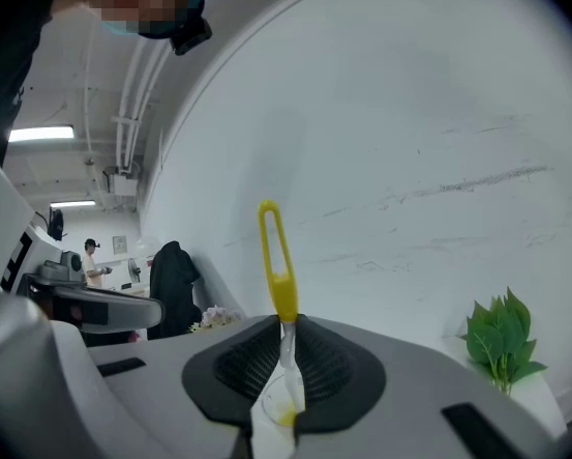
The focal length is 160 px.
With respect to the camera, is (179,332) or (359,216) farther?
(179,332)

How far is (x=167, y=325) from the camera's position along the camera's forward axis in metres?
0.52

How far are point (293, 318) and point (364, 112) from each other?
449 mm

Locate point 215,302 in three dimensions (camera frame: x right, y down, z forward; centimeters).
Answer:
(-40.5, 41.2, 80.2)

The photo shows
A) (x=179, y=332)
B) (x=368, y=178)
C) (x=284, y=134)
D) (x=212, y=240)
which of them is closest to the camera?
(x=368, y=178)

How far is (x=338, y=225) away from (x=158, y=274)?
79.9cm

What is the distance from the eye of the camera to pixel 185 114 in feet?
3.46

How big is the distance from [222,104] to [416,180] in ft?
3.07

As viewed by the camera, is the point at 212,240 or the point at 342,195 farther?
the point at 212,240

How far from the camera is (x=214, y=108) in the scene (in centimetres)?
74.3

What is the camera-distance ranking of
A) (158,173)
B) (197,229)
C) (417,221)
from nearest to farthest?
(417,221) < (197,229) < (158,173)

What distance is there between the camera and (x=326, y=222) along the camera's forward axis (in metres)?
0.39

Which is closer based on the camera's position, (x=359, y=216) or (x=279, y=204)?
(x=359, y=216)

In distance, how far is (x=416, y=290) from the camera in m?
0.26

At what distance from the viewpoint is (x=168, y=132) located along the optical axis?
4.610 feet

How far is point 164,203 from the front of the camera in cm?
141.4

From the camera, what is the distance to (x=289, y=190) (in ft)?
1.50

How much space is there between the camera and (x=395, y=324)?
0.28m

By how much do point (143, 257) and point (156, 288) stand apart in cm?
119.1

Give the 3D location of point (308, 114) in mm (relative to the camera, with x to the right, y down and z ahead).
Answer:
(65, -338, 403)

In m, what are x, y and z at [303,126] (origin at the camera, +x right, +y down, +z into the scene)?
(0.051, -0.302, 0.416)

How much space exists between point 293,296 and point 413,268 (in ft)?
1.02

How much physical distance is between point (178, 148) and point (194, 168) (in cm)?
53.6
